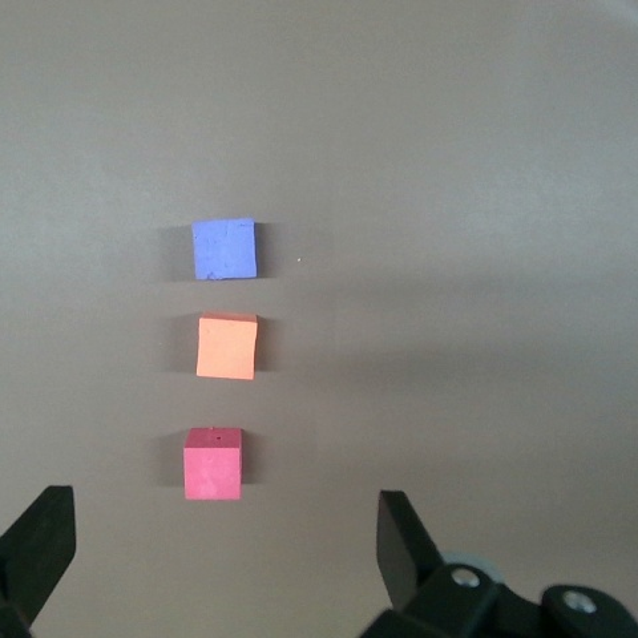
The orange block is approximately 0.056 metres in width.
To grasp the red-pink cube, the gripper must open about 0.062 metres.
